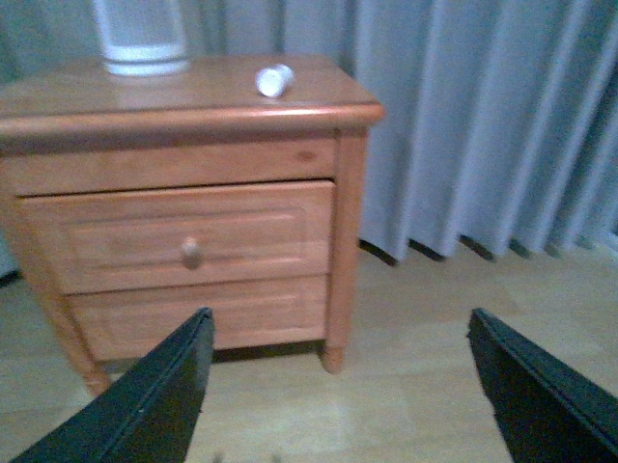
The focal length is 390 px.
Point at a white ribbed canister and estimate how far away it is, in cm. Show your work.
Position in the image: (141, 39)
Opposite edges: (99, 38), (185, 38)
Apparent size = 185 - 99 = 86 px
Physical size ≈ 12.4 cm
Distance = focal length * physical size / apparent size = 390 * 12.4 / 86 = 56.2 cm
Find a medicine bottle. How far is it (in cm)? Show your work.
Position in the image: (272, 80)
Opposite edges: (260, 93), (287, 66)
Apparent size = sqrt((287 - 260)^2 + (93 - 66)^2) = 38 px
Physical size ≈ 4.7 cm
Distance = focal length * physical size / apparent size = 390 * 4.7 / 38 = 48.2 cm
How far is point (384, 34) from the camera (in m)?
0.723
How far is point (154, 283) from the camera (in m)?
0.536
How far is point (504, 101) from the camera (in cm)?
81.4
